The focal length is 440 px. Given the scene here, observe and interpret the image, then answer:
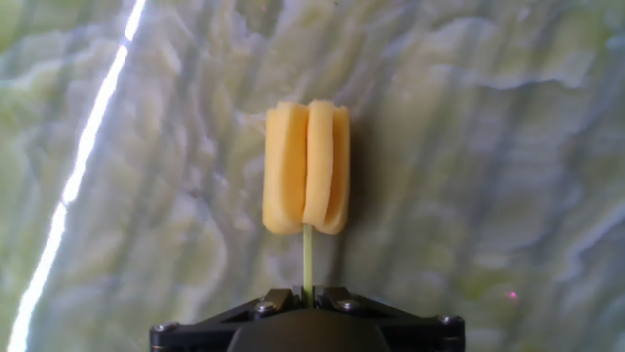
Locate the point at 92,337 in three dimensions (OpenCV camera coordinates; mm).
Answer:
(-146, 108, 290)

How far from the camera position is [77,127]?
292 mm

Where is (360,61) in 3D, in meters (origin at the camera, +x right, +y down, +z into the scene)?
(0.028, -0.068, 0.270)

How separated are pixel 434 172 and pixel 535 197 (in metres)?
0.06

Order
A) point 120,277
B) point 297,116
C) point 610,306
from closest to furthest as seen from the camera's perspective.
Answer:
point 297,116
point 610,306
point 120,277

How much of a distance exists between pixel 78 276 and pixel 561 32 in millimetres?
335

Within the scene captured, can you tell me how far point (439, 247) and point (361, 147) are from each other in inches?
2.99

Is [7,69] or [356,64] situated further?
[7,69]

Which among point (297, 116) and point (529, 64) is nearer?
point (297, 116)

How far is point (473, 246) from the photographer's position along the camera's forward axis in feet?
0.86

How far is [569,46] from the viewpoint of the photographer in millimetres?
256

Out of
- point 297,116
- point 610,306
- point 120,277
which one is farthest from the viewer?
point 120,277

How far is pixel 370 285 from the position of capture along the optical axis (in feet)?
0.88

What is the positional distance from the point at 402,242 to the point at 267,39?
0.15 metres

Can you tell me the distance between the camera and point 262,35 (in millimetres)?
277

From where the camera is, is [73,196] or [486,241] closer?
[486,241]

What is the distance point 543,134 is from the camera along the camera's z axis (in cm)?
25.7

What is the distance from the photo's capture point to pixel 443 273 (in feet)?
0.86

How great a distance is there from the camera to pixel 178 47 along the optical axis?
28.4 cm

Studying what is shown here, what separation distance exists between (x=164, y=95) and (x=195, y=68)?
0.087 feet

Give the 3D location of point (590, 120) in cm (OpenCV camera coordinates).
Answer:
(15.8, -2.9, 25.4)

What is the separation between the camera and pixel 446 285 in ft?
0.86

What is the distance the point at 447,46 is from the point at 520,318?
0.17m
